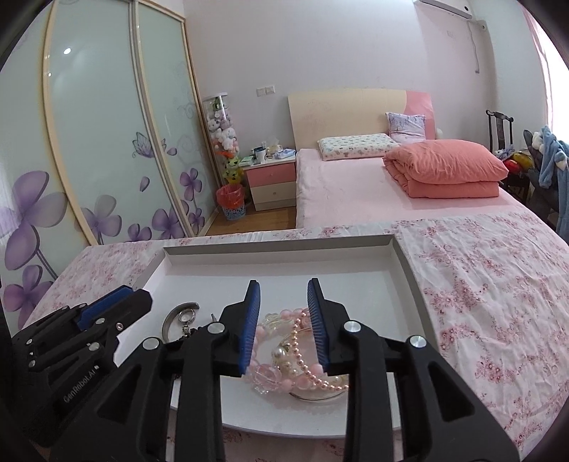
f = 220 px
far object the white tray at pixel [277, 263] vs pixel [125, 208]: Pixel [125, 208]
nearer of pixel [285, 321] and pixel [154, 201]: Pixel [285, 321]
camera depth of pixel [196, 131]: 182 centimetres
far object pixel [202, 148] vs pixel [189, 236]: Pixel [202, 148]
